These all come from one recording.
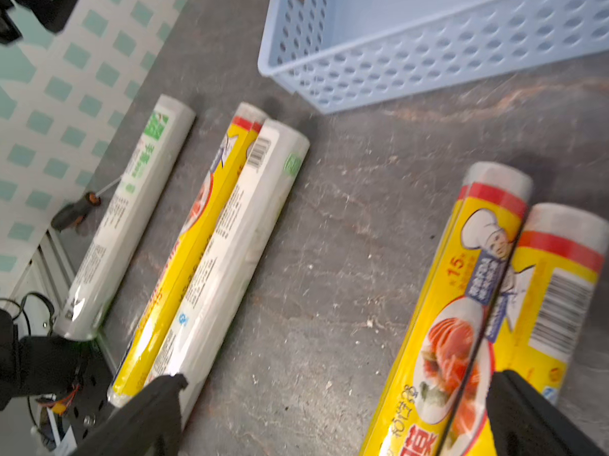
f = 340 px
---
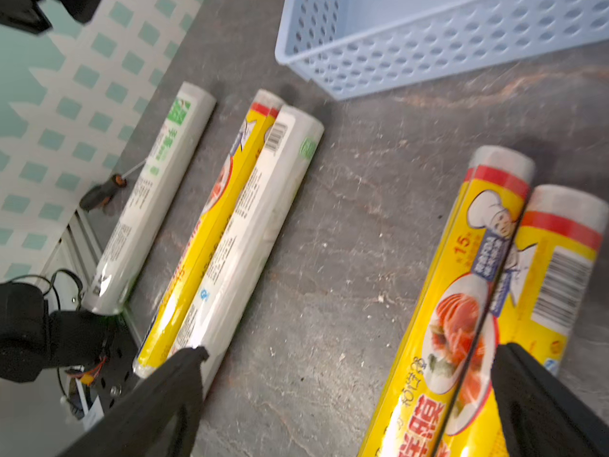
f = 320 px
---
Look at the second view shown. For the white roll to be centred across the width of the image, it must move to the right.
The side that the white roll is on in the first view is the left.
